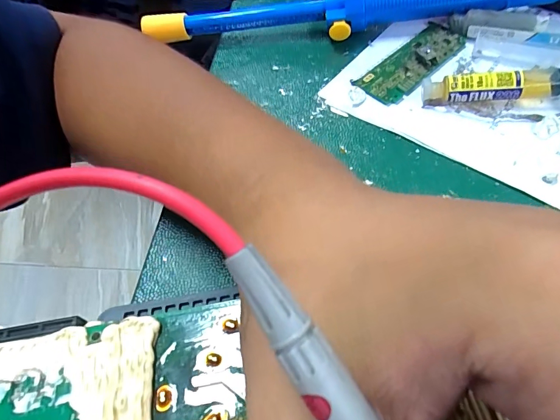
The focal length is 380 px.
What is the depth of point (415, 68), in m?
0.26
